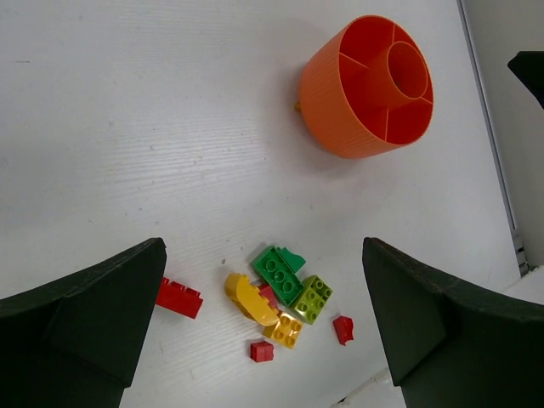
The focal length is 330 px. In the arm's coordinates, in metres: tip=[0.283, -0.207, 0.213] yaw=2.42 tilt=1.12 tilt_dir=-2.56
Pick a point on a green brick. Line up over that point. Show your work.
Green brick: pixel (269, 265)
Spot straight below the gripper: (171, 255)
Error right in the picture ~ 0.105 m
Error up in the picture ~ -0.010 m
Picture right, in the arm's axes = (cos(yaw), sin(yaw)) = (cos(2.42), sin(2.42)) = (-0.751, 0.661)
Picture up, in the arm's axes = (-sin(yaw), cos(yaw)) = (-0.661, -0.751)
Move = error right * picture right + error up * picture up = 0.105 * (-0.751, 0.661) + (-0.010) * (-0.661, -0.751) = (-0.072, 0.077) m
Target = tip + move = (0.283, -0.207) + (-0.072, 0.077) = (0.211, -0.130) m
Distance to move = sqrt((-0.072)**2 + 0.077**2) = 0.105 m
Lined up already (within 0.02 m)? 0.105 >= 0.02, so no
